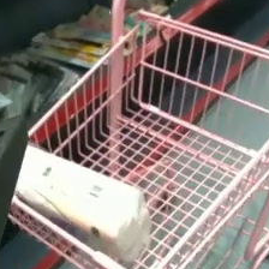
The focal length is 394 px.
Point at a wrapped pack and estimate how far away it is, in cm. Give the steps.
Location: (81, 206)
Opposite edges: (74, 226), (96, 172)
Size in pixels = sqrt((96 - 74)^2 + (226 - 172)^2) = 58 px
True size ≈ 7.7 cm
Distance from the camera = focal length * true size / size in pixels = 394 * 7.7 / 58 = 52.3 cm
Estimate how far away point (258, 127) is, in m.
1.560
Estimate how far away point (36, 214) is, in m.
0.558
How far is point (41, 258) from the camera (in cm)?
115.2
